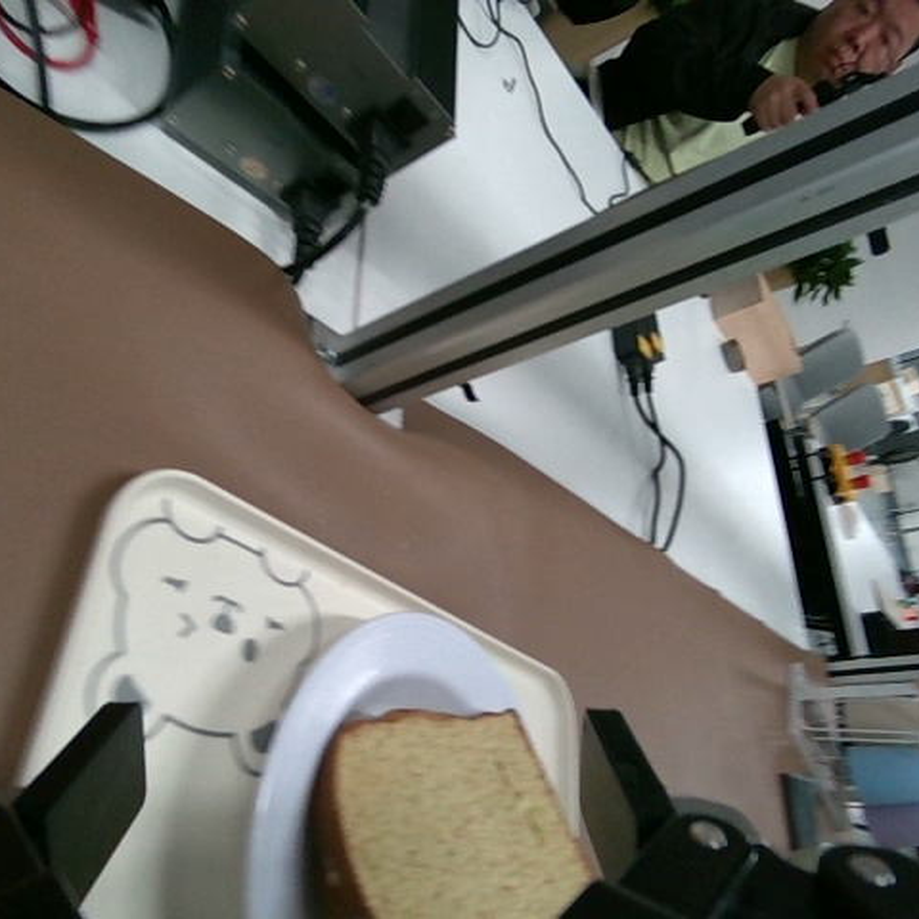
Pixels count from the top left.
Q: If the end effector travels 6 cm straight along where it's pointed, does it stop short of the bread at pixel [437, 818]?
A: Yes.
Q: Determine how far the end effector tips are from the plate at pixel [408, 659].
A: 22.0 cm.
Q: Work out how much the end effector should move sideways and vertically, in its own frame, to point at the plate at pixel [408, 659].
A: Right by 0.8 cm, down by 5.5 cm.
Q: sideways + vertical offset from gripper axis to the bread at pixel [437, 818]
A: Right by 2.1 cm, down by 10.6 cm.
